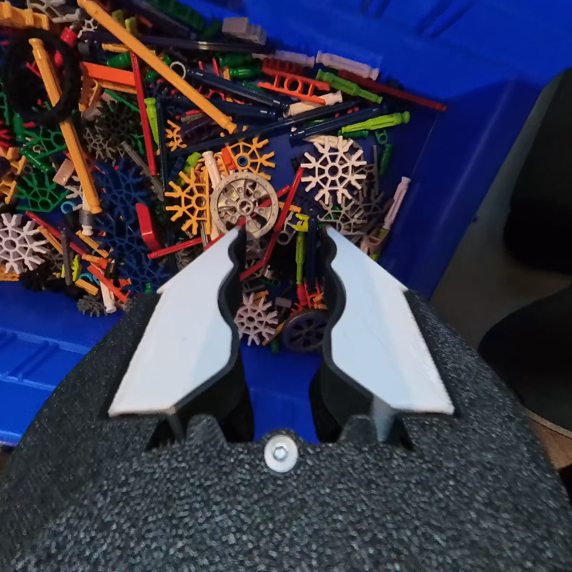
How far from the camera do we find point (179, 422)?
6.6 cm

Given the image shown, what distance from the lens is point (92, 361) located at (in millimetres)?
74

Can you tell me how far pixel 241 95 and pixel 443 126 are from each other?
0.112 meters

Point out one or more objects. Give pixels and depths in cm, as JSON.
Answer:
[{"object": "white snowflake connector", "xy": [333, 171], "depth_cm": 17.5}, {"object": "tan spoked wheel", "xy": [244, 204], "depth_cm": 17.3}]

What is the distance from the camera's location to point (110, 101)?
152 mm

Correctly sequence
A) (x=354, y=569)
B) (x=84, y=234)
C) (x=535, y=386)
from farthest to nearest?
1. (x=84, y=234)
2. (x=535, y=386)
3. (x=354, y=569)

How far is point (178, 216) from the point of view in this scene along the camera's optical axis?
168mm

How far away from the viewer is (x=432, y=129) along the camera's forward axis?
6.53 inches

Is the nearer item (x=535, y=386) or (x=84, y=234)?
(x=535, y=386)

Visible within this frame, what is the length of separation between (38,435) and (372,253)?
0.175m

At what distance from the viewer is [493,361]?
154mm

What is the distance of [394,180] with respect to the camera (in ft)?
0.591

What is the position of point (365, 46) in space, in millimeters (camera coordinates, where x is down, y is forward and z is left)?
(-111, 129, -37)

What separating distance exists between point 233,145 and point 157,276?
0.092m

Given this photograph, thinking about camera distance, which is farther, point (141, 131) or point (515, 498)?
point (141, 131)

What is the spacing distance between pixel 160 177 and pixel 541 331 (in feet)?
0.684

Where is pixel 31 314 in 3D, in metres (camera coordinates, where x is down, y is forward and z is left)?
(0.016, 0.187, 0.156)

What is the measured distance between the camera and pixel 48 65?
0.142 m
